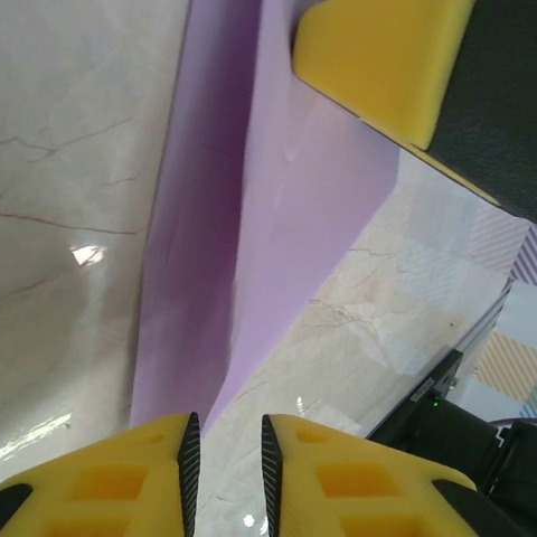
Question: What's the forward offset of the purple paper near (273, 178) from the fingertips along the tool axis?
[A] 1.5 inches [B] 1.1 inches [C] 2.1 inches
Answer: C

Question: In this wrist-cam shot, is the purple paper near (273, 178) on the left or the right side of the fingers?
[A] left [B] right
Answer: B

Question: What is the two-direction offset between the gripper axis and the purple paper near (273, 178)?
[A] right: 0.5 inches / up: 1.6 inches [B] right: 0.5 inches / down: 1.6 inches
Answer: A

